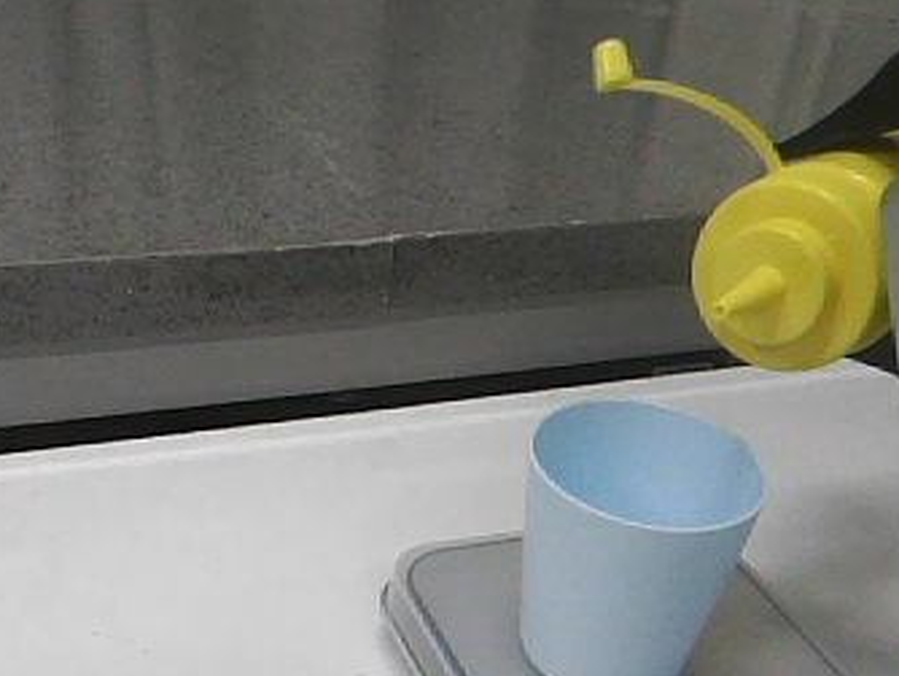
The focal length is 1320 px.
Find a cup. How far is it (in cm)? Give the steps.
Location: (641, 491)
Edge pixels: (522, 543), (740, 559)
Size in the image = √((740 - 522)² + (559 - 543)²) = 219 px
Actual size ≈ 6.8 cm
Distance from the camera = focal length × actual size / size in the image = 1320 × 6.8 / 219 = 41.0 cm
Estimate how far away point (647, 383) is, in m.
0.713
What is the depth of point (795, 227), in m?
0.393
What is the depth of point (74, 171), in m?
0.637
